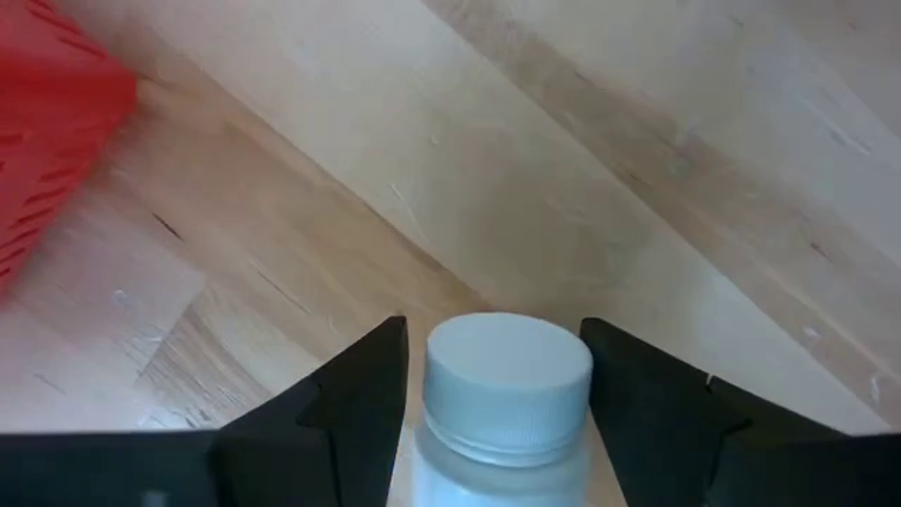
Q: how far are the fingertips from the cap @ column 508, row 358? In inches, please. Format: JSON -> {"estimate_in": 0.8}
